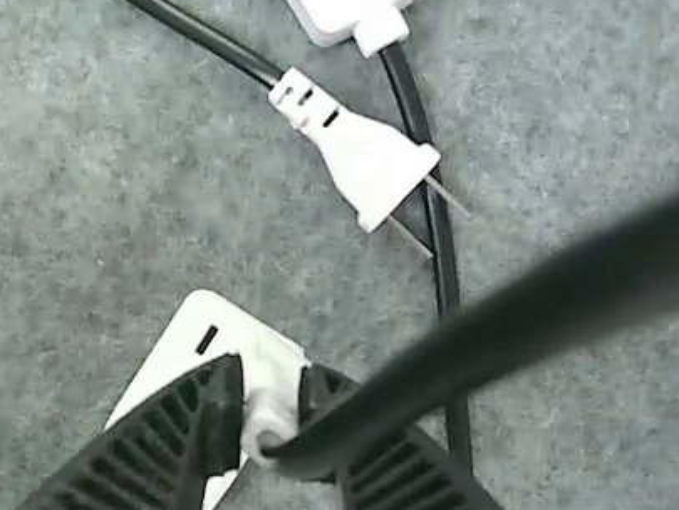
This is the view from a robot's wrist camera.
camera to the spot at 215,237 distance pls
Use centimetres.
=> Approx. 18.7 centimetres.
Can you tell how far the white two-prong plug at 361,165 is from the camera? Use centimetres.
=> Approx. 17.6 centimetres.
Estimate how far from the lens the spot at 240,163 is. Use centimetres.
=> Approx. 18.9 centimetres.
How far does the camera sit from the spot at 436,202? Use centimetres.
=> Approx. 18.9 centimetres.
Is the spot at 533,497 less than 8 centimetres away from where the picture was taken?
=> Nope.
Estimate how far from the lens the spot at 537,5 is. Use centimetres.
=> Approx. 19.7 centimetres.
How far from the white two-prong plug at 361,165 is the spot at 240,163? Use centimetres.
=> Approx. 3.2 centimetres.
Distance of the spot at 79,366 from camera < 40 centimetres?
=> Yep.
